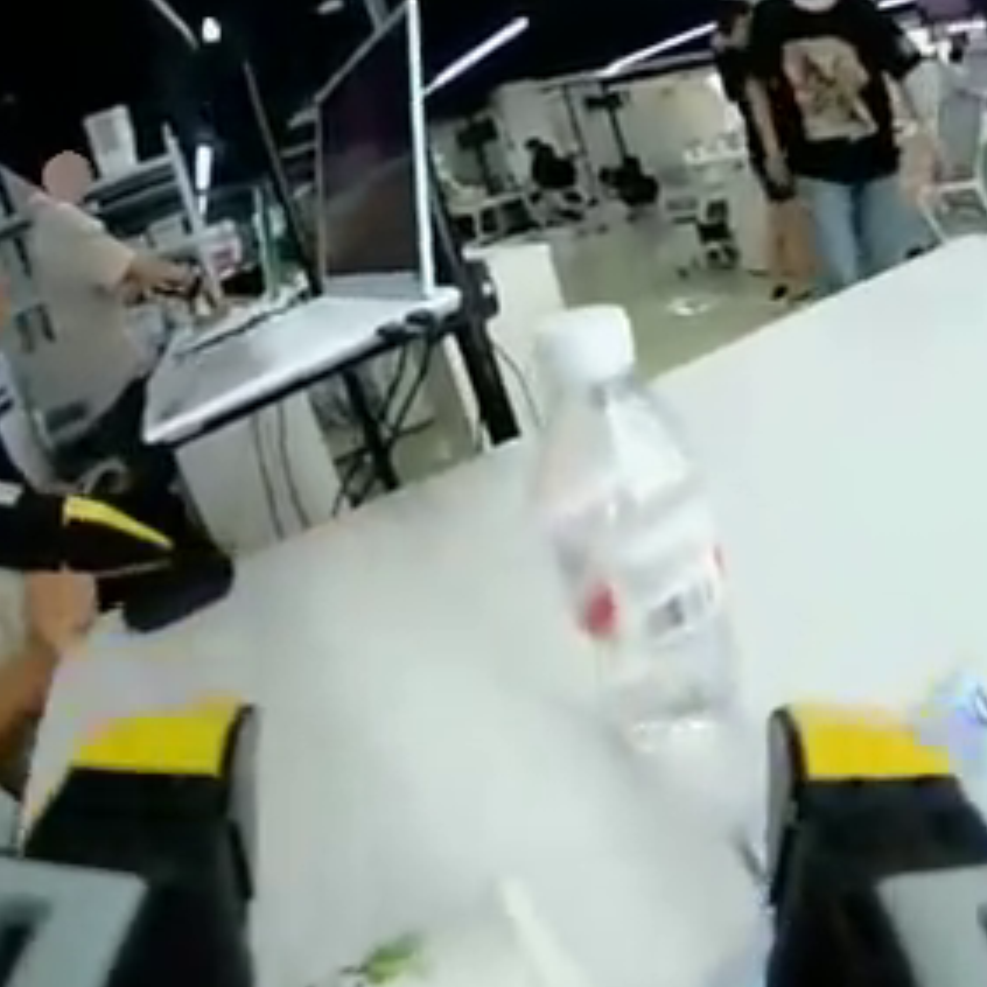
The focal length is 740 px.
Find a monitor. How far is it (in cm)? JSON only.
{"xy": [376, 180], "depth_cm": 63.6}
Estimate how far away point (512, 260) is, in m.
2.06
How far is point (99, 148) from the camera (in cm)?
414.5
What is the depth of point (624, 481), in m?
0.23
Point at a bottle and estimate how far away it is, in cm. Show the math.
Position in the image: (624, 505)
Opposite edges: (554, 554), (704, 504)
Span in pixels = sqrt((704 - 554)^2 + (554 - 504)^2) = 158 px
True span ≈ 5.4 cm
Depth = focal length * true span / span in pixels = 740 * 5.4 / 158 = 25.3 cm
